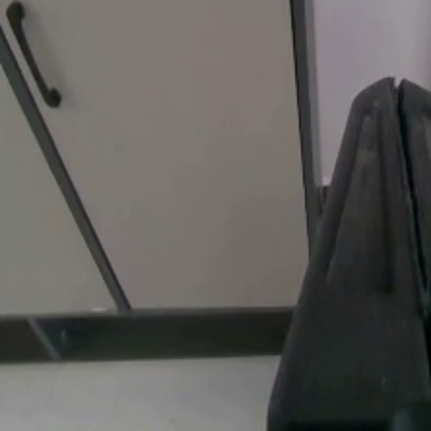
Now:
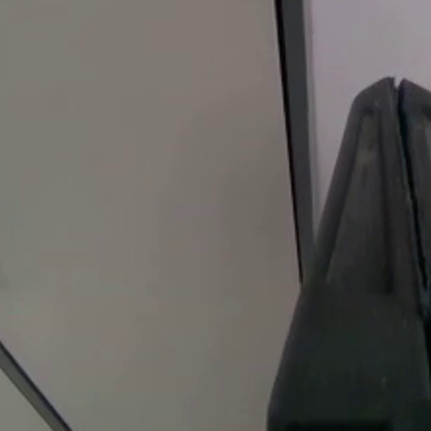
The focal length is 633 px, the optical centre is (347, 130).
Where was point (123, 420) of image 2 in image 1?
[155, 251]
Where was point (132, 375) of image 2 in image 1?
[165, 200]
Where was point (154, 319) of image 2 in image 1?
[184, 141]
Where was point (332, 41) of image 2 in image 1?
out of view
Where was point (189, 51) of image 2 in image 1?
out of view
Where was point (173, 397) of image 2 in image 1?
[197, 225]
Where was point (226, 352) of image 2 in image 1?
[240, 177]
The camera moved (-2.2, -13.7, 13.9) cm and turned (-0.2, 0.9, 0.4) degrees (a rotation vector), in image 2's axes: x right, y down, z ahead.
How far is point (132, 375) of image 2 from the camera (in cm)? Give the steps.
In image 1: (165, 200)
Lens distortion: small
Corrected for the turn = (165, 200) rotated by (0.2, -0.9, -0.4) degrees = (155, 199)
Disparity in y = 199 - 375 = -176 px
Pixels from centre = 199 - 130 = 69 px
Depth = (focal length * move down - pixels from centre * move ahead) / disparity = (633 * (-13.7) - 69 * 13.9) / (-176) = (-8672.1 - 959.1) / (-176) = -9631.2 / (-176) = 54.7 cm
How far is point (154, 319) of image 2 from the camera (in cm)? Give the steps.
In image 1: (184, 141)
Lens distortion: small
Corrected for the turn = (184, 141) rotated by (0.2, -0.9, -0.4) degrees = (173, 140)
Disparity in y = 140 - 319 = -179 px
Pixels from centre = 140 - 130 = 10 px
Depth = (focal length * move down - pixels from centre * move ahead) / disparity = (633 * (-13.7) - 10 * 13.9) / (-179) = (-8672.1 - 139) / (-179) = -8811.1 / (-179) = 49.2 cm
